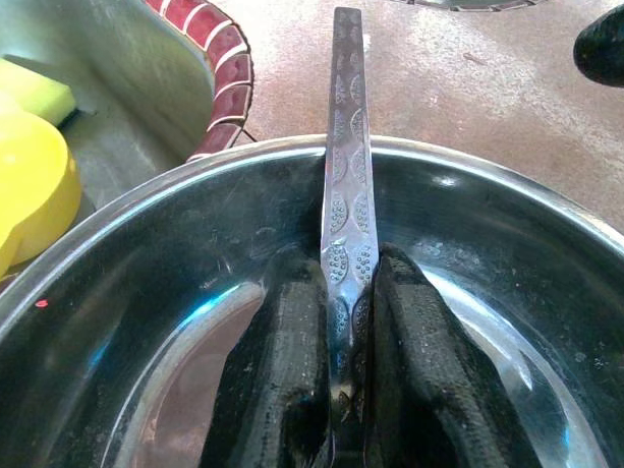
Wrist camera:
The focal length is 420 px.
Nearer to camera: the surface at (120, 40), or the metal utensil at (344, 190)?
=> the metal utensil at (344, 190)
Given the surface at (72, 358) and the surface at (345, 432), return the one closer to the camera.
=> the surface at (345, 432)
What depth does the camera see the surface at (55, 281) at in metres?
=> 0.087 meters
